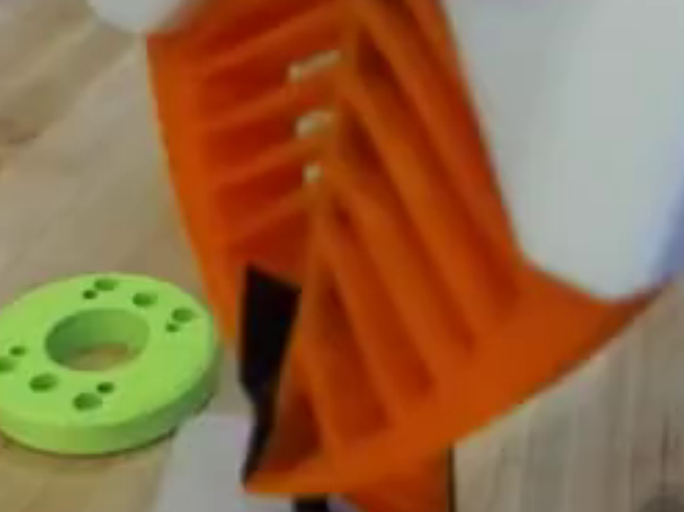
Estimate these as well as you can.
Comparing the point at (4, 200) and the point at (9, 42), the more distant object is the point at (9, 42).
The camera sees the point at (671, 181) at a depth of 9.3 cm.
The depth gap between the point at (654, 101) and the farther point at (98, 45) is 56.0 cm.
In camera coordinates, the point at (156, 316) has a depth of 40.6 cm.
